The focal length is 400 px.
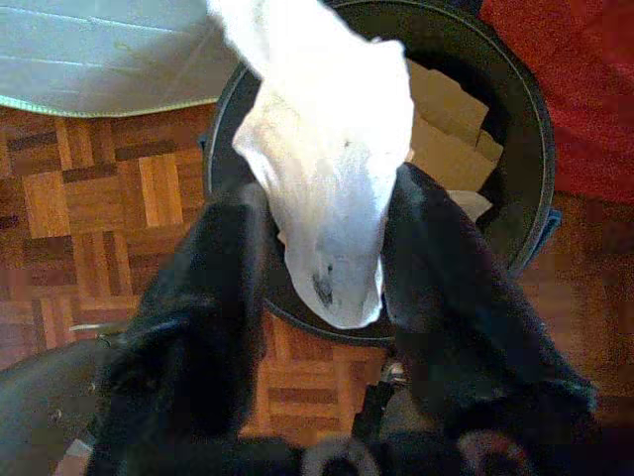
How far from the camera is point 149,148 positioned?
0.68m

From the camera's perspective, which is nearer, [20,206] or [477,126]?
[477,126]

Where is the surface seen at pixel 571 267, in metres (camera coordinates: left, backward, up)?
(-0.339, -0.520, -0.047)

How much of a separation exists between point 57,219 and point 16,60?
0.44 meters

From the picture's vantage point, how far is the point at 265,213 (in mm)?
83

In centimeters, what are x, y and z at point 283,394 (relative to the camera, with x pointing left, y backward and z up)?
(4.7, -66.3, -26.9)

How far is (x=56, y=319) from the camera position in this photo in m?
0.78

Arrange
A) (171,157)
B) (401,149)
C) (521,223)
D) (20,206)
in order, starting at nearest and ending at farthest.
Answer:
(401,149)
(521,223)
(171,157)
(20,206)

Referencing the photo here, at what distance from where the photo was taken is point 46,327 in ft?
2.58

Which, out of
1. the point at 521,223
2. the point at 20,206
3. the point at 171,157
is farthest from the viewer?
the point at 20,206

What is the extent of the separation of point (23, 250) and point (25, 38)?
22.88 inches

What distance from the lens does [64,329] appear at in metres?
0.77

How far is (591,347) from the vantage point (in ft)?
1.72

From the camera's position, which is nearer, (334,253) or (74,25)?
(334,253)

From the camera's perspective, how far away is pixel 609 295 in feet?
1.68

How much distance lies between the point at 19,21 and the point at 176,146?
0.34 meters

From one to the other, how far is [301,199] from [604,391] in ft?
2.06

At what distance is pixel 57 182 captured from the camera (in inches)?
29.42

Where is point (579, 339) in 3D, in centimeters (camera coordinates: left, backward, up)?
(-35.4, -52.5, -14.3)

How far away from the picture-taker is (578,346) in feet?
1.73

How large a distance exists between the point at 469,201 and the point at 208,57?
11.85 inches

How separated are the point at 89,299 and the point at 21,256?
0.18m
